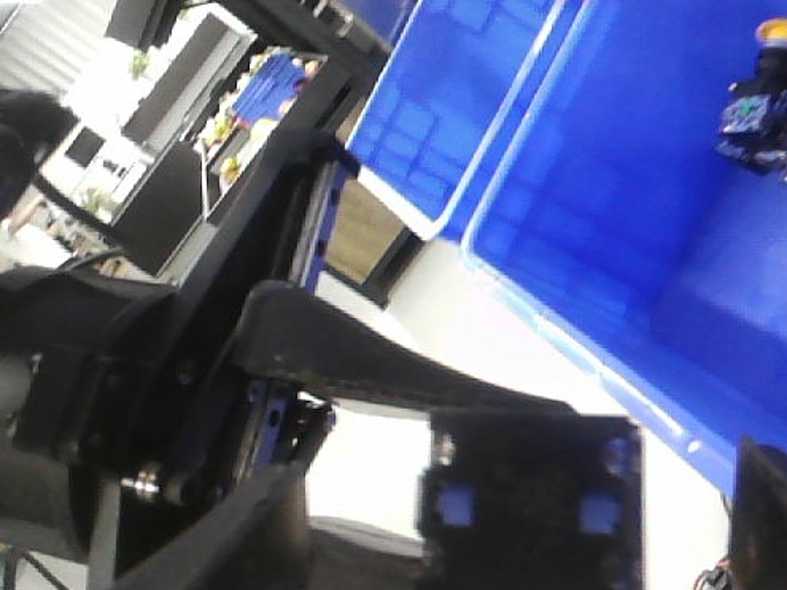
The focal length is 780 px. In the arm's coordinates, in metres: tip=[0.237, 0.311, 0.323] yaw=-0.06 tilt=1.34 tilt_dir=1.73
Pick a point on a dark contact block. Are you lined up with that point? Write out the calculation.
Dark contact block: pixel (533, 516)
Where the gripper would land if lowered vertically: (529, 516)
Gap right in the image ≈ 0.000 m
Gap up in the image ≈ 0.001 m
Image right, in the arm's axes = (cos(yaw), sin(yaw)) = (cos(-0.06), sin(-0.06)) = (0.998, -0.060)
Image up, in the arm's axes = (-sin(yaw), cos(yaw)) = (0.060, 0.998)
Move = gap right × image right + gap up × image up = 0.000 × (0.998, -0.060) + 0.001 × (0.060, 0.998) = (0.000, 0.001) m
New position = tip + move = (0.237, 0.311) + (0.000, 0.001) = (0.237, 0.312) m
Distance to move = √(0.000² + 0.001²) = 0.001 m
Lined up (within 0.02 m)? 0.001 < 0.02, so yes
